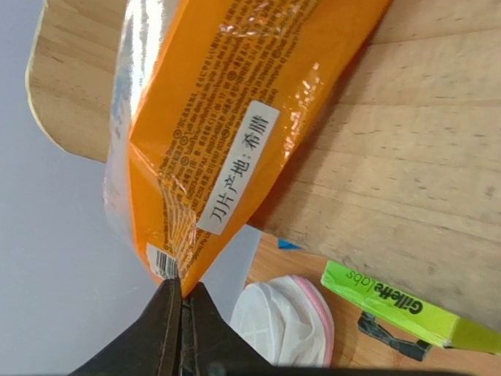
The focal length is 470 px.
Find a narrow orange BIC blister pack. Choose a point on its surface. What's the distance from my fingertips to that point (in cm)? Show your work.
Where the fingertips would meet: at (179, 283), depth ≈ 14.9 cm
Narrow orange BIC blister pack: at (269, 29), depth ≈ 10.3 cm
Forward = object depth - fingertip depth = 10.3 - 14.9 = -4.6 cm
Right of the fingertips ≈ 2.0 cm
Down from the fingertips ≈ -6.1 cm
Straight-line distance = √(forward² + right² + down²) = √((-4.6)² + 2.0² + (-6.1)²) = 7.9 cm
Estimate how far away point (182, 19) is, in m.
0.106
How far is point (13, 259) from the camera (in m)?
0.710
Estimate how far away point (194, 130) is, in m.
0.113
